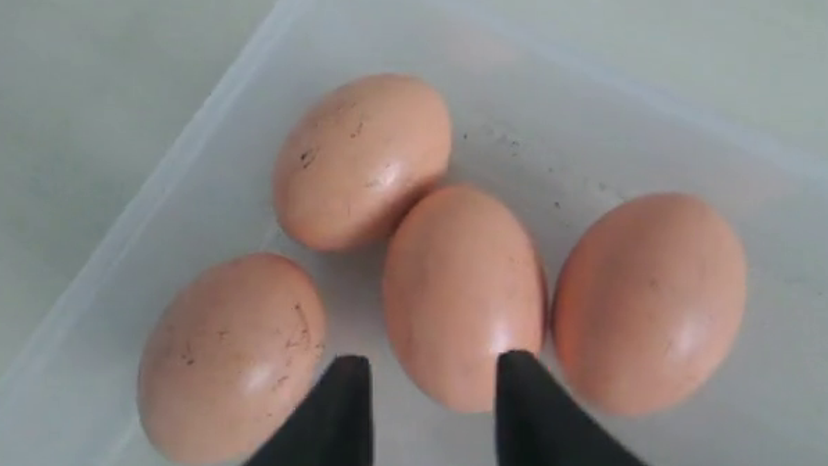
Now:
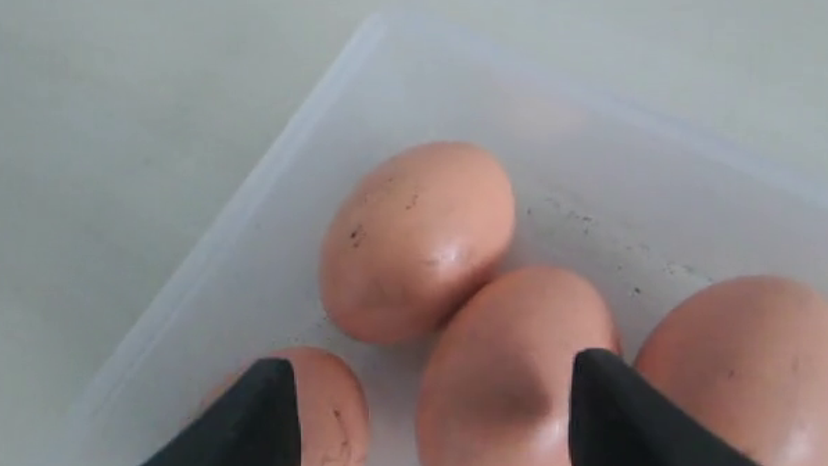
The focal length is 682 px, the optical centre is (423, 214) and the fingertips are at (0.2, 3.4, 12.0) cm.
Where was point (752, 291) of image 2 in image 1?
[656, 210]
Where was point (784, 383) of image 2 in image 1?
[682, 287]
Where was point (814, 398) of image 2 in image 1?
[706, 298]
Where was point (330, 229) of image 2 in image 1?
[283, 149]
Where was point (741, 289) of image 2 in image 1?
[647, 207]
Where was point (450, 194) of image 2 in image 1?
[391, 124]
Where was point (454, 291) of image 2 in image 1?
[395, 207]
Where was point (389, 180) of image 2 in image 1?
[337, 109]
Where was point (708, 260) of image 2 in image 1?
[620, 178]
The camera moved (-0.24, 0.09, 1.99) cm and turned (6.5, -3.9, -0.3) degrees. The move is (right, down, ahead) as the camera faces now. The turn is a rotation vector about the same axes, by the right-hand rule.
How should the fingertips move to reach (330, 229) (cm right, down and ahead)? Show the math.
Same point in image 1: (283, 149)
Lens distortion: small
With the camera's turn undone = (283, 149) rotated by (-6.5, 3.9, 0.3) degrees = (331, 226)
Parallax in y = 226 - 229 = -3 px, too small to triangulate
Depth by eye ≈ 16.6 cm
Right of the camera = (x - centre x) * depth / focal length = (330 - 423) * 16.6 / 682 = -2.3 cm
Down from the camera = (y - centre y) * depth / focal length = (229 - 214) * 16.6 / 682 = 0.4 cm
From the fingertips = (right, down, depth) - fingertips = (-2.3, 0.4, 16.6) - (0.2, 3.4, 12.0) = (-2.5, -3.0, 4.6) cm
Is that point where the fingertips would close? no
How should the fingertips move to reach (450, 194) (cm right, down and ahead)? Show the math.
Same point in image 1: (391, 124)
Lens distortion: small
With the camera's turn undone = (391, 124) rotated by (-6.5, 3.9, 0.3) degrees = (438, 202)
Parallax in x = 438 - 450 = -12 px
Pixels from centre = 438 - 423 = 15 px
Depth = (focal length * move right - pixels from centre * move ahead) / parallax = (682 * (-0.24) - 15 * 1.99) / (-12) = (-163.68 - 29.85) / (-12) = -193.53 / (-12) = 16.1 cm
Right of the camera = (x - centre x) * depth / focal length = (450 - 423) * 16.1 / 682 = 0.6 cm
Down from the camera = (y - centre y) * depth / focal length = (194 - 214) * 16.1 / 682 = -0.5 cm
From the fingertips = (right, down, depth) - fingertips = (0.6, -0.5, 16.1) - (0.2, 3.4, 12.0) = (0.4, -3.9, 4.1) cm
Is that point where the fingertips would close? no
